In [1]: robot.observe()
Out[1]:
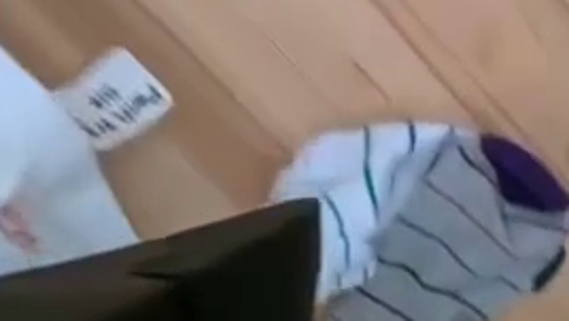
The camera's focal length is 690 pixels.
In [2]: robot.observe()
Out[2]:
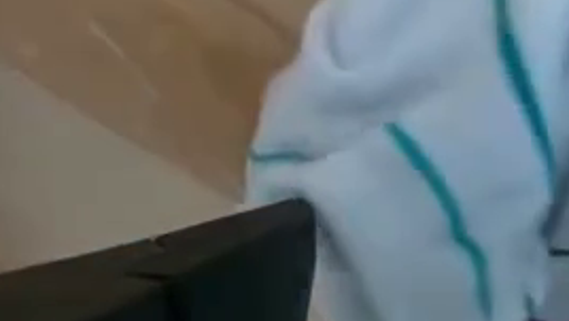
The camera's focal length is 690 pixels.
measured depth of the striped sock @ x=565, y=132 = 0.118m.
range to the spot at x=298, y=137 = 0.121m.
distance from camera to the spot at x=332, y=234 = 0.117m.
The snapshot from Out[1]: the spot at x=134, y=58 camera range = 0.318m.
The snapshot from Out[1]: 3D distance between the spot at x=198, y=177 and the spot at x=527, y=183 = 0.151m.
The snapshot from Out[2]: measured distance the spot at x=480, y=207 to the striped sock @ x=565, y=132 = 0.022m.
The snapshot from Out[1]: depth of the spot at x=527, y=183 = 0.305m.
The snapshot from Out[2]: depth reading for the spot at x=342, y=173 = 0.116m.
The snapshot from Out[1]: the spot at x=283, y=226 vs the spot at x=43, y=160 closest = The spot at x=283, y=226.
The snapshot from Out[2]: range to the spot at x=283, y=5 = 0.124m.
